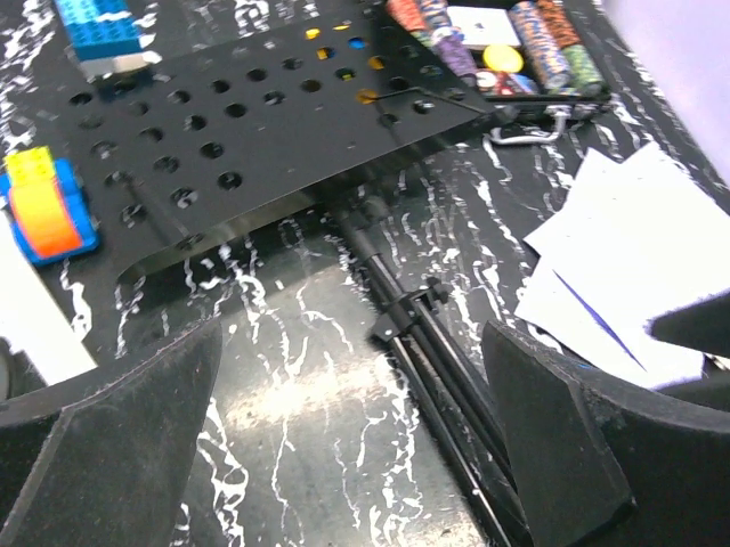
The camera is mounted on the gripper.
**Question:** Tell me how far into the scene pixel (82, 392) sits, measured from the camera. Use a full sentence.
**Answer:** The distance between the lens and pixel (82, 392) is 8.4 centimetres.

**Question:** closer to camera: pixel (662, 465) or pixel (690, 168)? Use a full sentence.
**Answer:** Between pixel (662, 465) and pixel (690, 168), the one more in the foreground is pixel (662, 465).

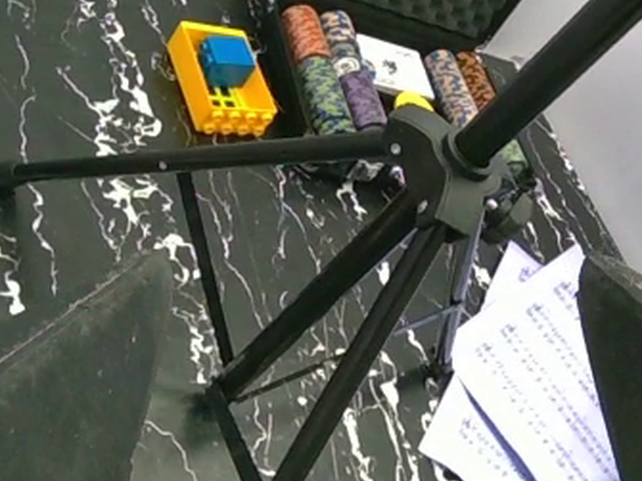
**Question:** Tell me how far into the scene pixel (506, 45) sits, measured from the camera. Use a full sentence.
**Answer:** The distance between the lens and pixel (506, 45) is 99.3 centimetres.

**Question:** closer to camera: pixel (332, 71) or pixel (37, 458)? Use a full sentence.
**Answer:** Between pixel (332, 71) and pixel (37, 458), the one more in the foreground is pixel (37, 458).

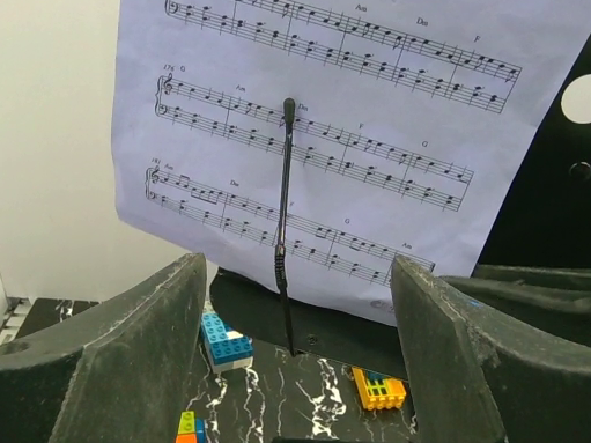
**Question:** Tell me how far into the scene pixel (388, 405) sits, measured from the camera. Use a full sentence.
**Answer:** The distance between the lens and pixel (388, 405) is 73.1 centimetres.

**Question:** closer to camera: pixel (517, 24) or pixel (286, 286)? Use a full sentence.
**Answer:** Between pixel (517, 24) and pixel (286, 286), the one more in the foreground is pixel (517, 24).

